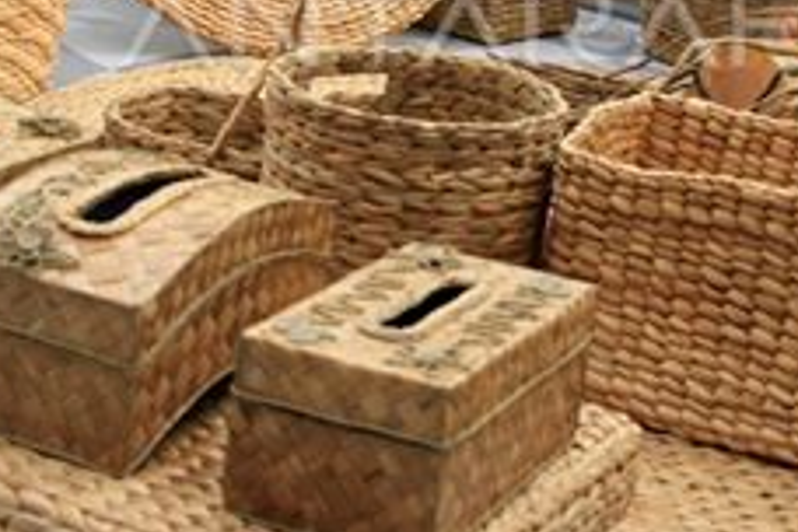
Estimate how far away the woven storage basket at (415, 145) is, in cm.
218.8
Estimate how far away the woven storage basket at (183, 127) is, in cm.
244.8
